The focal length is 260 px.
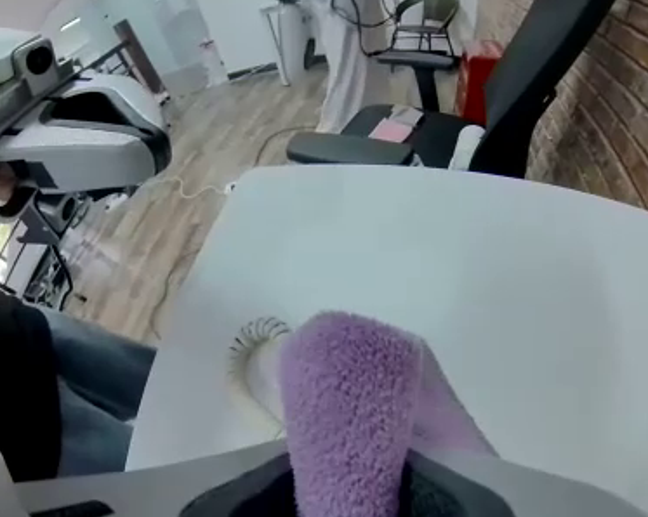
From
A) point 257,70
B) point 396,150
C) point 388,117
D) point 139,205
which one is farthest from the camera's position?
point 257,70

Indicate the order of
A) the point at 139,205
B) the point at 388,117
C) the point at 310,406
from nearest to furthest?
the point at 310,406
the point at 388,117
the point at 139,205

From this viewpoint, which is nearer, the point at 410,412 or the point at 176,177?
the point at 410,412

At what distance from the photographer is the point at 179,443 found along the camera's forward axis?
5.77 inches

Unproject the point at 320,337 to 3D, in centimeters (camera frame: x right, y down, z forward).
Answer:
(-0.1, 2.2, 7.1)

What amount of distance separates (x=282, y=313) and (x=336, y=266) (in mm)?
52

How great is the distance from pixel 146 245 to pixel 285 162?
3.480 feet

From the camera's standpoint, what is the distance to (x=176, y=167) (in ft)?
6.79

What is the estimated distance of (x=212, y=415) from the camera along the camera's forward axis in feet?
0.50

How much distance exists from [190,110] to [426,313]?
11.652 feet

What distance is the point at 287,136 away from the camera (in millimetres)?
1858

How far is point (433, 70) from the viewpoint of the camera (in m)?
0.74

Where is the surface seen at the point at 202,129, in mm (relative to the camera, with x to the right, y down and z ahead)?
(-1151, -1241, 2349)

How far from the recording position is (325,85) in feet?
7.31

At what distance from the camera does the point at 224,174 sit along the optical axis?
1.79m

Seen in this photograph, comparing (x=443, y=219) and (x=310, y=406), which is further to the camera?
(x=443, y=219)

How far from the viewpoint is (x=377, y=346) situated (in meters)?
0.07

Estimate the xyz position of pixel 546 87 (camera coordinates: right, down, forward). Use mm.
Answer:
(305, -263, 276)

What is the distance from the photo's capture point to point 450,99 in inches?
68.79

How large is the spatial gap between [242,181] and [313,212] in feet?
0.35

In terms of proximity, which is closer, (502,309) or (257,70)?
(502,309)

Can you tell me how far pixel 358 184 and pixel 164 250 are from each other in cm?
165.3

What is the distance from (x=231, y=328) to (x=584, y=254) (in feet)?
0.93
